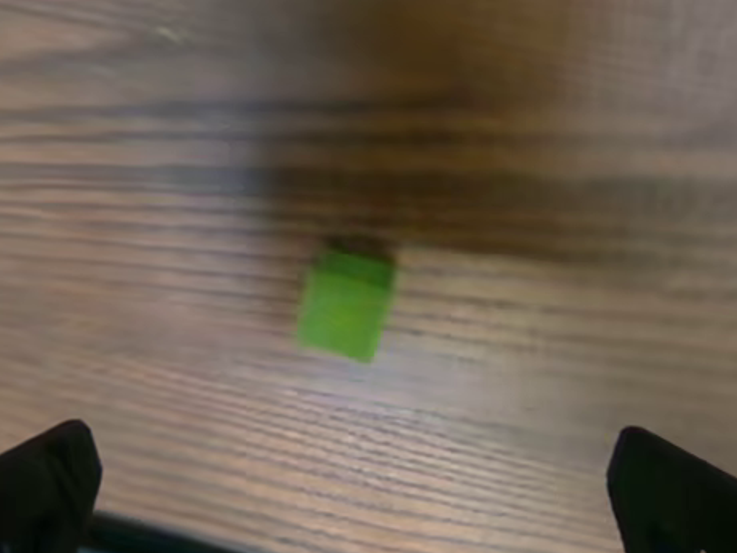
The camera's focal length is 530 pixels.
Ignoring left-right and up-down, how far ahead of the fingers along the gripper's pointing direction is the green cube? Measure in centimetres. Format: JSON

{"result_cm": 6.4}

